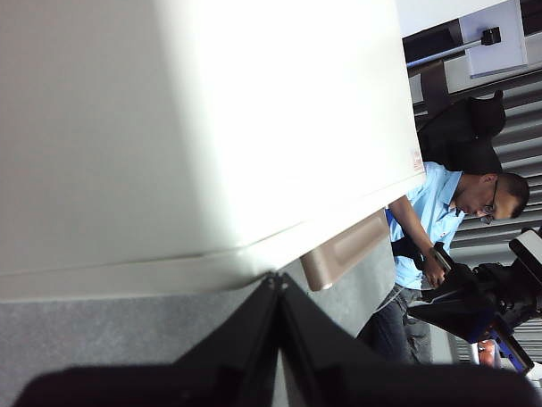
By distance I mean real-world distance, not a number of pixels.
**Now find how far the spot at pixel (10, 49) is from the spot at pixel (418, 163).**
That's roughly 27.9 centimetres.

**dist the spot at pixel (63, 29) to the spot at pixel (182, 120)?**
It's about 5.3 centimetres.

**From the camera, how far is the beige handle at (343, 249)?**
I'd estimate 22.4 centimetres.

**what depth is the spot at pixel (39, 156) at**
Maybe 14.4 centimetres.

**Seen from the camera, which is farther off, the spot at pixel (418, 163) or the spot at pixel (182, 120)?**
the spot at pixel (418, 163)

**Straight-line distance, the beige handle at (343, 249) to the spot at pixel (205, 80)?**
Roughly 13.6 centimetres.

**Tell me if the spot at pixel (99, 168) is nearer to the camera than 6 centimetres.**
No

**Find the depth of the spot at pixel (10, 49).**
14.2 centimetres.

